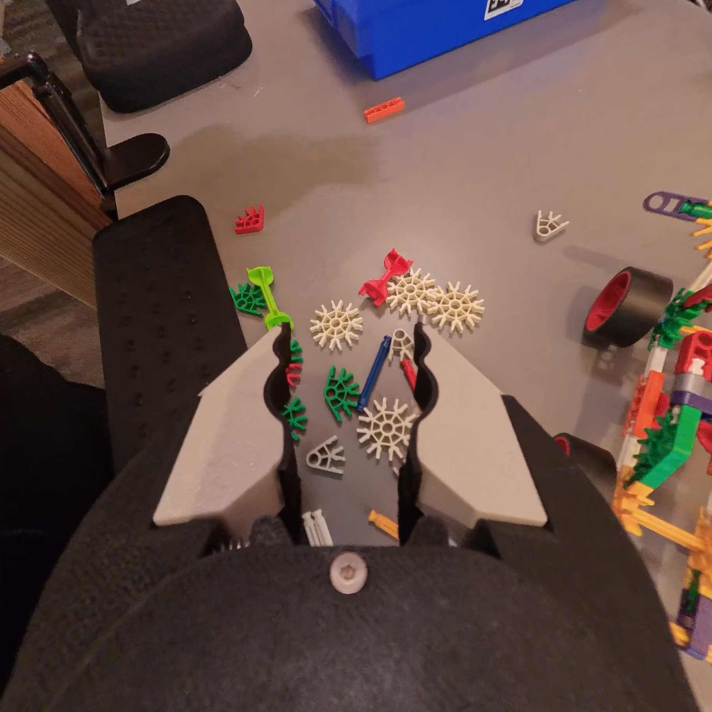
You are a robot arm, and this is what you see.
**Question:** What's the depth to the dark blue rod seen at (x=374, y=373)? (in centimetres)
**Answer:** 20.6 cm

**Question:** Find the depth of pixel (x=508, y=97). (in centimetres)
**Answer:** 28.9 cm

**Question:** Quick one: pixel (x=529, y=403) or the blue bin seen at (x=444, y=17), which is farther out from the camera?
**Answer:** the blue bin seen at (x=444, y=17)

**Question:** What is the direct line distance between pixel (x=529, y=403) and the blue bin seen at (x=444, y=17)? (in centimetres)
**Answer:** 35.6 cm

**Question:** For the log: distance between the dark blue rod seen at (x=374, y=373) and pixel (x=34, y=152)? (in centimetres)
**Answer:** 57.4 cm

